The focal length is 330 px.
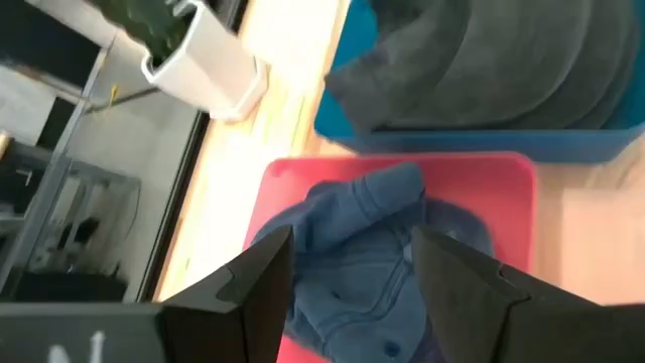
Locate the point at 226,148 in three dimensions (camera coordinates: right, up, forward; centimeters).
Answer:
(-15.5, 5.7, 50.9)

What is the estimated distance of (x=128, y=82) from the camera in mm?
3092

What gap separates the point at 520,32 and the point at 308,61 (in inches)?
12.29

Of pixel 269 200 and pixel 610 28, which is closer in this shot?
pixel 610 28

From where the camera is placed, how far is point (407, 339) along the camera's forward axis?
196 mm

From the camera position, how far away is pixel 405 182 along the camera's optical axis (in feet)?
0.721

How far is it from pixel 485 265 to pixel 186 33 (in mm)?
475

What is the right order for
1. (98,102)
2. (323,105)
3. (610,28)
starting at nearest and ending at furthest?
(610,28) → (323,105) → (98,102)

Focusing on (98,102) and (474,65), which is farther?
(98,102)

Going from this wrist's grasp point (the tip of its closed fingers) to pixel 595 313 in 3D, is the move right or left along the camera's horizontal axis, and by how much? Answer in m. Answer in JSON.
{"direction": "right", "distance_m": 0.026}

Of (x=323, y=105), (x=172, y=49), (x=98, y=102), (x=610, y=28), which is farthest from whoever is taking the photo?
(x=98, y=102)

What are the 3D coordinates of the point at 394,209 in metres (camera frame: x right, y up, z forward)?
(0.047, -0.016, 0.223)

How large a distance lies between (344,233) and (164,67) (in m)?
0.361

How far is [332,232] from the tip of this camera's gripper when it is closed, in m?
0.133

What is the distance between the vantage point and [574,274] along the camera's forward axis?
0.226 m

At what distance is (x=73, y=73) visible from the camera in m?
2.875

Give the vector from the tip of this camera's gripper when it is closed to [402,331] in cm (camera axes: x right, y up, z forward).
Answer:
(3.7, -7.0, 8.9)

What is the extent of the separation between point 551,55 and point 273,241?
0.776ft

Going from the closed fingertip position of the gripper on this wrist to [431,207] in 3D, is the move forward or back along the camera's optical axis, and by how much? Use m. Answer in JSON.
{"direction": "forward", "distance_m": 0.127}

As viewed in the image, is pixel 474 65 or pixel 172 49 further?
pixel 172 49

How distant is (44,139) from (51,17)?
3.360ft

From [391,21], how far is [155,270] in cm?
48.5

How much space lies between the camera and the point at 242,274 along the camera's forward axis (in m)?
0.071

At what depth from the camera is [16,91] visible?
2629mm

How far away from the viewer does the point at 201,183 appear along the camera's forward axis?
0.520 m

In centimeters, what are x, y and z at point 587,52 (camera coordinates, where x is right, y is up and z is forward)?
(17.5, 8.8, 21.5)

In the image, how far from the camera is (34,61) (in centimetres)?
266.3
